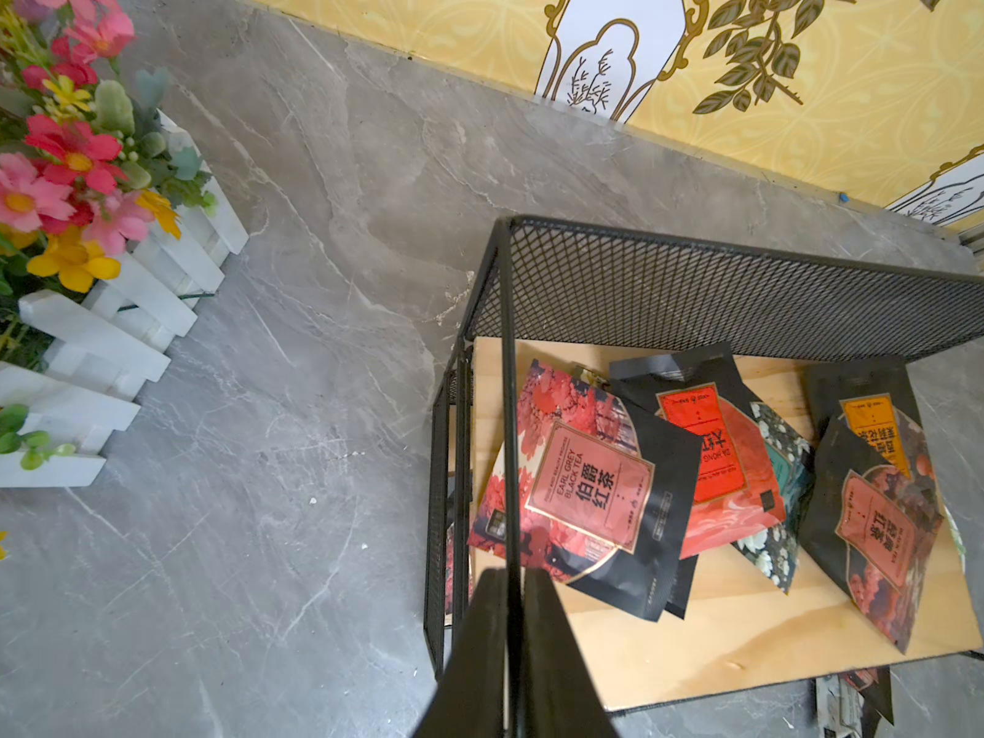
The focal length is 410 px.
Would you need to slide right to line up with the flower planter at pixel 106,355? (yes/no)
No.

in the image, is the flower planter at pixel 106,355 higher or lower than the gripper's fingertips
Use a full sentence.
The flower planter at pixel 106,355 is higher in the image.

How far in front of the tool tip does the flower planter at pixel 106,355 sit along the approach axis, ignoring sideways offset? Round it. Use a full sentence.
The forward offset of the flower planter at pixel 106,355 from the gripper's fingertips along the approach axis is 16 centimetres.

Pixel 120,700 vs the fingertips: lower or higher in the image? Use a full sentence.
Pixel 120,700 is lower in the image.

